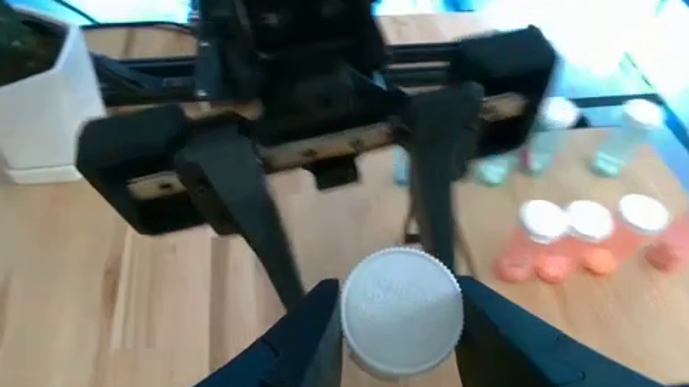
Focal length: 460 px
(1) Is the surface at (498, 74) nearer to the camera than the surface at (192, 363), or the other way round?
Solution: The surface at (498, 74) is nearer.
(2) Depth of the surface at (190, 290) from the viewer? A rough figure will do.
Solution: 45 cm or so.
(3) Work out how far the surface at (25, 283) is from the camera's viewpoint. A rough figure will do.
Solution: The camera is 45 cm from the surface at (25, 283).
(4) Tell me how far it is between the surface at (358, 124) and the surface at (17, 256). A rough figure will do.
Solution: Approximately 44 cm.
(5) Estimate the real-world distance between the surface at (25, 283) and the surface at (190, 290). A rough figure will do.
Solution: Around 16 cm.
